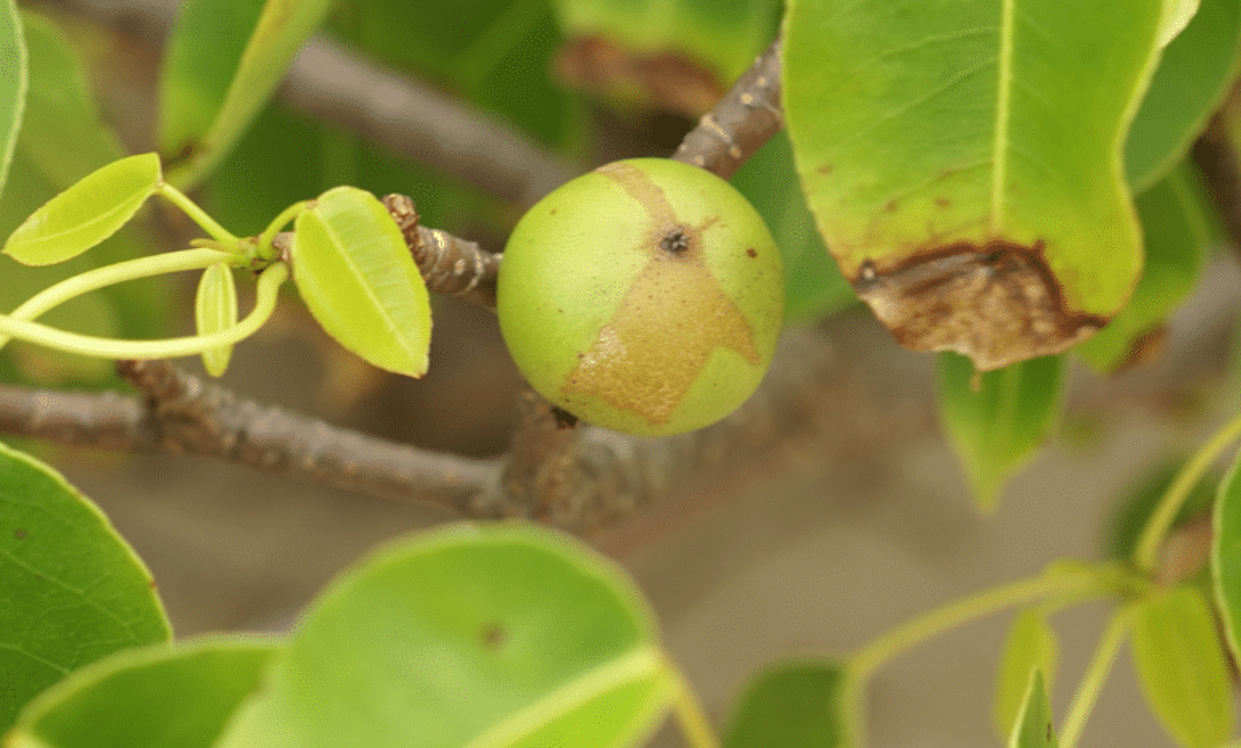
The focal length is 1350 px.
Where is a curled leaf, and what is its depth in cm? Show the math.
Location: (363, 280)
Endpoints: (319, 198), (414, 376)
Size in the image = √((414 − 319)² + (376 − 198)²) = 202 px
Physical size ≈ 2.1 cm
Depth = focal length × physical size / size in the image = 1350 × 2.1 / 202 = 14.0 cm
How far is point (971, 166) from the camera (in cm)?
15.0
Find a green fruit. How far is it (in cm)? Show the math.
Location: (643, 296)
Endpoints: (500, 280), (780, 312)
Size in the image = √((780 − 500)² + (312 − 280)²) = 282 px
Physical size ≈ 3.2 cm
Depth = focal length × physical size / size in the image = 1350 × 3.2 / 282 = 15.3 cm
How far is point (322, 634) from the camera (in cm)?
12.3
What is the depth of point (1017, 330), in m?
0.158
